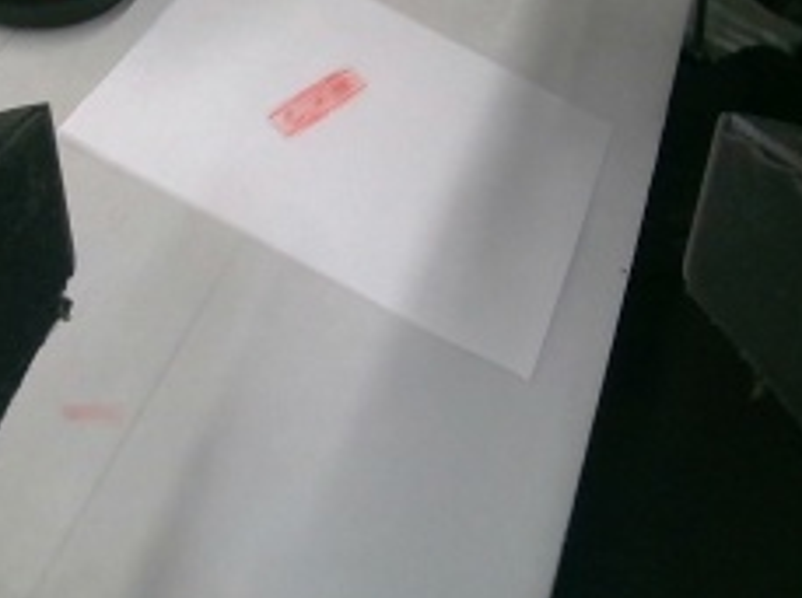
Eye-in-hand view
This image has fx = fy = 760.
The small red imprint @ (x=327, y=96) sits 24.2 centimetres from the camera.
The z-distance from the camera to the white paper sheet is 23.2 centimetres.
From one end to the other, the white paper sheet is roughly 14.8 centimetres.
